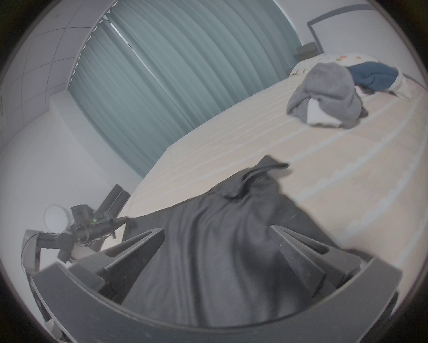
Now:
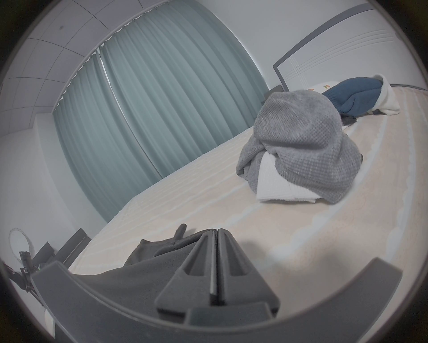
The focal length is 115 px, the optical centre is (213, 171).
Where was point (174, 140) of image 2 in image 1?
[205, 90]
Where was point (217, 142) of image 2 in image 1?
[248, 91]
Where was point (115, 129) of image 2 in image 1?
[142, 86]
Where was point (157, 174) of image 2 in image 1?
[189, 125]
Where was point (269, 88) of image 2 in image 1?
[302, 43]
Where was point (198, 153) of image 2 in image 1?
[230, 102]
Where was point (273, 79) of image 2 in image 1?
[306, 35]
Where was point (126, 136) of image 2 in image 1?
[154, 91]
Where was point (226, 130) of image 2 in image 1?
[257, 81]
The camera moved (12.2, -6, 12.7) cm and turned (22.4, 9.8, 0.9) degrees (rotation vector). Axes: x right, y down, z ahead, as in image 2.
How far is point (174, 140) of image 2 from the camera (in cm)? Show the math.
In image 1: (205, 90)
Lens distortion: too large to triangulate
Depth by eye ≈ 124.7 cm
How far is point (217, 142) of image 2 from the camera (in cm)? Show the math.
In image 1: (248, 91)
Lens distortion: too large to triangulate
Depth by eye ≈ 128.7 cm
